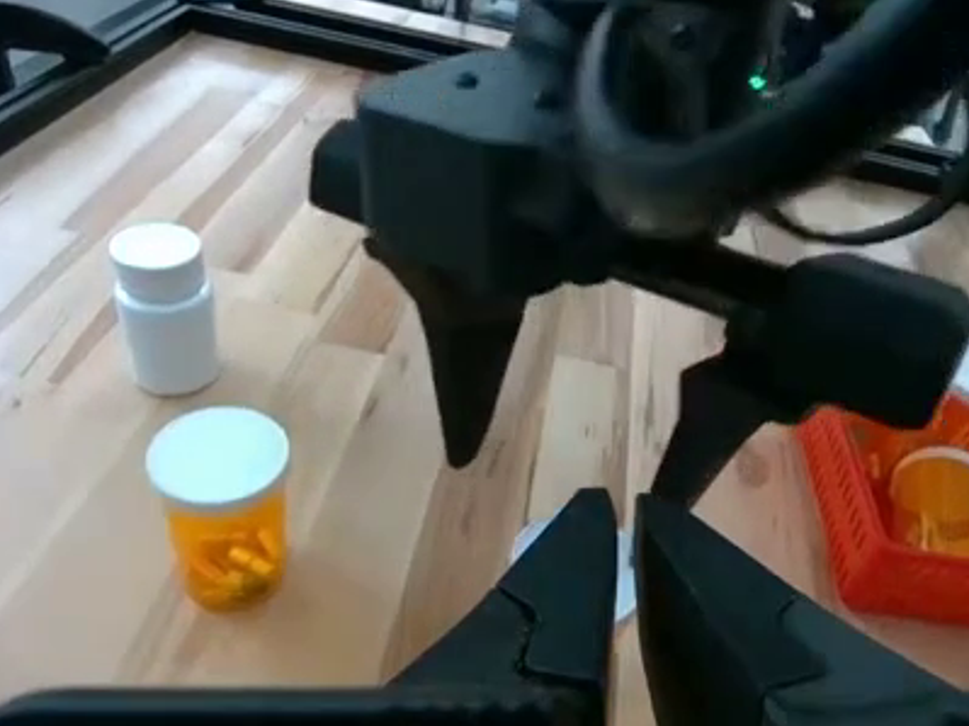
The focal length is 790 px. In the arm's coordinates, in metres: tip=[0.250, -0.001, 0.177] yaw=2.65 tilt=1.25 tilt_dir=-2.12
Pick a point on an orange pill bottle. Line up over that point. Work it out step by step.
Orange pill bottle: at (217, 460)
Spot straight below the gripper: below the picture
Error right in the picture ≈ -0.105 m
Error up in the picture ≈ 0.116 m
Picture right, in the arm's axes = (cos(yaw), sin(yaw)) = (cos(2.65), sin(2.65)) = (-0.882, 0.472)
Picture up, in the arm's axes = (-sin(yaw), cos(yaw)) = (-0.472, -0.882)
Move = error right * picture right + error up * picture up = -0.105 * (-0.882, 0.472) + 0.116 * (-0.472, -0.882) = (0.038, -0.152) m
Goal = tip + move = (0.250, -0.001) + (0.038, -0.152) = (0.288, -0.153) m
Distance to move = sqrt(0.038^2 + (-0.152)^2) = 0.157 m
Already lined up (within 0.02 m)? 0.157 >= 0.02, so no
